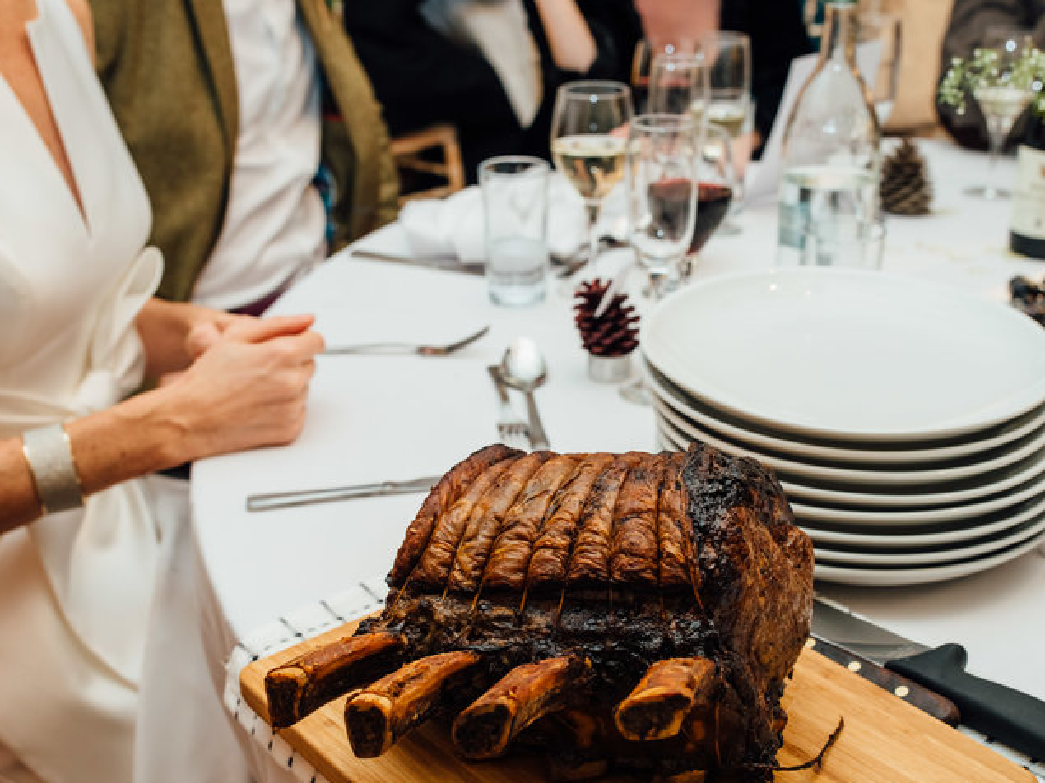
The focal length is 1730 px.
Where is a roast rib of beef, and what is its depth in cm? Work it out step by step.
Position in the image: (583, 619)
Opposite edges: (267, 678), (810, 589)
Size in the image = √((810 − 267)² + (678 − 589)²) = 550 px
Actual size ≈ 25.4 cm
Depth = focal length × actual size / size in the image = 1730 × 25.4 / 550 = 79.9 cm
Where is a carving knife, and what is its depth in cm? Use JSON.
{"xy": [989, 699], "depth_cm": 86.8}
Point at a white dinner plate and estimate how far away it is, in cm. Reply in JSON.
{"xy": [853, 354], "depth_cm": 110.9}
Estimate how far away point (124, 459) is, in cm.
116.0
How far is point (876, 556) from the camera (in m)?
0.962
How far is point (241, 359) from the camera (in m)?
1.173
